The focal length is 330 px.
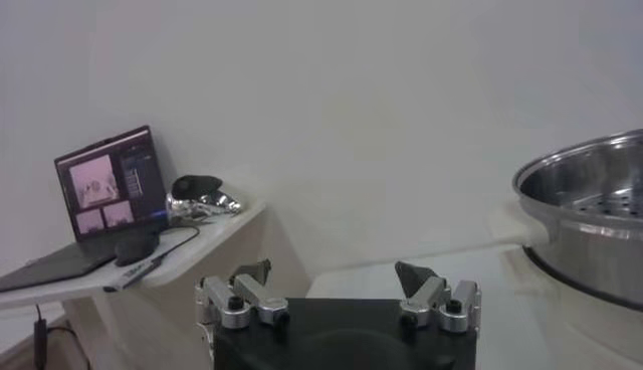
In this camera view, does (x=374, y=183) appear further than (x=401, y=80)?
Yes

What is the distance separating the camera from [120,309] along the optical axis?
3.427ft

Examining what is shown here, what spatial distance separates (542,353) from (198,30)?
878 mm

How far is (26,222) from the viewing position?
108.6 cm

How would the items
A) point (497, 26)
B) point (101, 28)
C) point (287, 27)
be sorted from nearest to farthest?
point (497, 26) → point (287, 27) → point (101, 28)

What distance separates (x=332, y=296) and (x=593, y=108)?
59.8 centimetres

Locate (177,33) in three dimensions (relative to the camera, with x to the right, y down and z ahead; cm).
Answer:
(-34.7, -36.2, 77.9)

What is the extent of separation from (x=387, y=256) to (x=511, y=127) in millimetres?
370

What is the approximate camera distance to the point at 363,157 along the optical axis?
28.35 inches

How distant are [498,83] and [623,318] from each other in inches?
18.75

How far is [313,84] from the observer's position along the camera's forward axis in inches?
28.13

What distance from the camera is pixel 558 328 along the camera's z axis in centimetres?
34.1

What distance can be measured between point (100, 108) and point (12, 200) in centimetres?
52.9

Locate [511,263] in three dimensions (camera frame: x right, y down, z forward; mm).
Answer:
(205, 84, 357)

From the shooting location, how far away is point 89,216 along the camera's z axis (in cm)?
95.6

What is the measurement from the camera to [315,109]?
0.726 metres

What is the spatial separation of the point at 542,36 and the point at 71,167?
46.95 inches

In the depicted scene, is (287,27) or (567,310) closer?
(567,310)

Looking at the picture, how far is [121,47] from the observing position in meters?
0.831

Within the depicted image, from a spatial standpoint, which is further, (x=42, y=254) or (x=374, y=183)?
(x=42, y=254)

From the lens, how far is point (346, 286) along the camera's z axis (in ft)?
2.342

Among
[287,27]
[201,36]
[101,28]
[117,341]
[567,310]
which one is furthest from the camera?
[117,341]

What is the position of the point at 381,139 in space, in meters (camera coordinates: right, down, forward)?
(0.123, -0.100, 0.701)
